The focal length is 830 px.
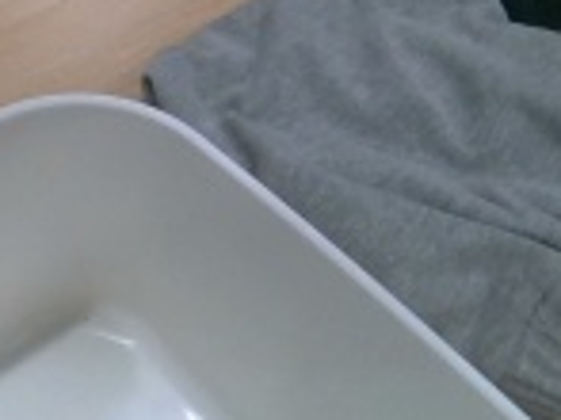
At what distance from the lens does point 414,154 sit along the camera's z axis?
0.995ft

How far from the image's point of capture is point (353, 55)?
322 millimetres

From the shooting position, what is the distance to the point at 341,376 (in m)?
0.198

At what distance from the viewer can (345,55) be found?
0.321 meters

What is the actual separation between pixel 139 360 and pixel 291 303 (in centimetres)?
8.1

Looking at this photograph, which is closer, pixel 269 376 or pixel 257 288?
pixel 257 288

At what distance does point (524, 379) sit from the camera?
10.18 inches

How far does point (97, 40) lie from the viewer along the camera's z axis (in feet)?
1.086

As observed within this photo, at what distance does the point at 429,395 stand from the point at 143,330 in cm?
11.0

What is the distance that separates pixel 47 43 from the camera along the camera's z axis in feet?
1.066

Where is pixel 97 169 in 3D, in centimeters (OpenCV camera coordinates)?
(-4.6, -1.0, 20.4)

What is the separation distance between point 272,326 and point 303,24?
15.7cm

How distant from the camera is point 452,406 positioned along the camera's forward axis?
0.176 metres

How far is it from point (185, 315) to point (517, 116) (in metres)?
0.149

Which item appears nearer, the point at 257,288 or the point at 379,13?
the point at 257,288

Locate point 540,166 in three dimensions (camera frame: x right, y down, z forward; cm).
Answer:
(9.0, -1.6, 30.7)

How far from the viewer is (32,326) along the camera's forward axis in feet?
0.835

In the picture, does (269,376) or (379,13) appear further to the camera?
(379,13)

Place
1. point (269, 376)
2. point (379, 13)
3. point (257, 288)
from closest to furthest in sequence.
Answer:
point (257, 288)
point (269, 376)
point (379, 13)

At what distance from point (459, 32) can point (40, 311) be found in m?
0.197

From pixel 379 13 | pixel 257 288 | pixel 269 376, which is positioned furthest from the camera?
pixel 379 13

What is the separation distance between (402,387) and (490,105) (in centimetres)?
15.8

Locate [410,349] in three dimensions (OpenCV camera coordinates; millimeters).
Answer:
(25, 28, 177)
